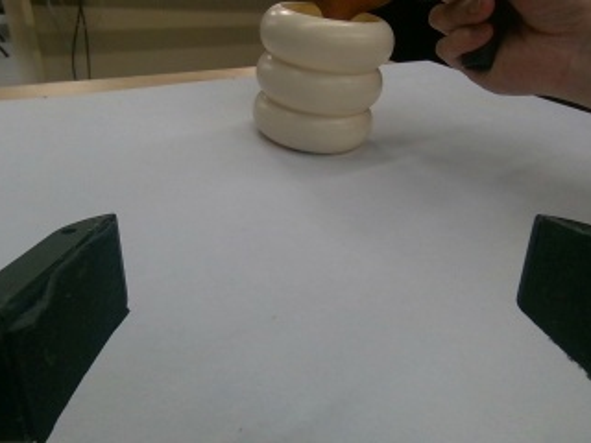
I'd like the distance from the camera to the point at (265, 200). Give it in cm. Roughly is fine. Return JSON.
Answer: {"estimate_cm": 27}
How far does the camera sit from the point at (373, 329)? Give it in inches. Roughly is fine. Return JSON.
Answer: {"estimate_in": 7}
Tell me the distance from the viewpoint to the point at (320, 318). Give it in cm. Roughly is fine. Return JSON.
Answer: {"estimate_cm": 19}
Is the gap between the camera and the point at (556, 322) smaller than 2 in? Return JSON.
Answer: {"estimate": false}
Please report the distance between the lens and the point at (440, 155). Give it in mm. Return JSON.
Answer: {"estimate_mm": 369}
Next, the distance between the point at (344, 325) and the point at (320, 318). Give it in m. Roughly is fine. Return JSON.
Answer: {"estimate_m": 0.01}
